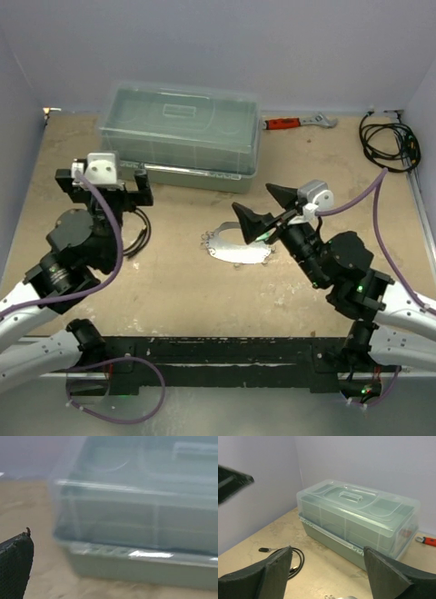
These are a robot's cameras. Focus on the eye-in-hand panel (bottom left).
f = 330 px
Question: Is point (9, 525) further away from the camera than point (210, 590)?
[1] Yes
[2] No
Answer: [1] Yes

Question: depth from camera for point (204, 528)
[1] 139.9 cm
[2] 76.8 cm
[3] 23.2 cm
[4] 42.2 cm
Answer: [4] 42.2 cm

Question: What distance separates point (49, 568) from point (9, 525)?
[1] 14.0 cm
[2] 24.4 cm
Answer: [1] 14.0 cm

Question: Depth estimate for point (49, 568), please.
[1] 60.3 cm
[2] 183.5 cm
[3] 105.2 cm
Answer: [1] 60.3 cm

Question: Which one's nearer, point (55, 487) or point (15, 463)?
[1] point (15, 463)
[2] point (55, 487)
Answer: [2] point (55, 487)

